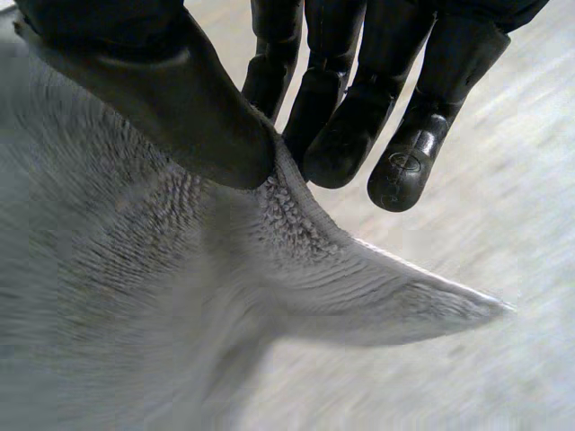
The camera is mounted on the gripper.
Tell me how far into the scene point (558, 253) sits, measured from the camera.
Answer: About 0.535 meters.
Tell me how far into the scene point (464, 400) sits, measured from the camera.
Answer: About 0.474 meters.
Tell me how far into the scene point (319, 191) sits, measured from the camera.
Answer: About 0.568 meters.
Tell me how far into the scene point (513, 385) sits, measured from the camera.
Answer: About 0.480 meters.
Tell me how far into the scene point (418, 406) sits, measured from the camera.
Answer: About 0.473 meters.
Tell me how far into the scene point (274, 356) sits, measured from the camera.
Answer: About 0.492 meters.
